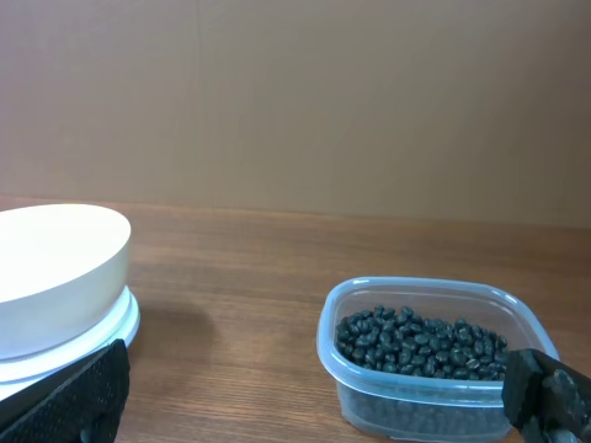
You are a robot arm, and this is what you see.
For the spot at column 521, row 148 and the spot at column 172, row 371, whose distance to the camera is larger?
The spot at column 521, row 148

Work out whether the spot at column 83, row 277 or the spot at column 500, row 406 is the more distant one.
The spot at column 83, row 277

what's the real distance the spot at column 500, row 406 to the spot at column 521, row 148
Use centimetres. A rough figure will do.
About 44 cm

Which is closest to the camera between the spot at column 521, row 369 and the spot at column 384, row 279?
The spot at column 521, row 369

What's the length of the vector from the spot at column 172, row 371 to the spot at column 384, row 279 in centimetres? A rough figure will do.
About 20 cm

the depth at the spot at column 124, row 19 in centimetres? A rough figure will do.
About 57 cm

Estimate the true distance between the spot at column 521, row 369 and the spot at column 83, row 277. Use centimetres. A rough figure will do.
About 29 cm

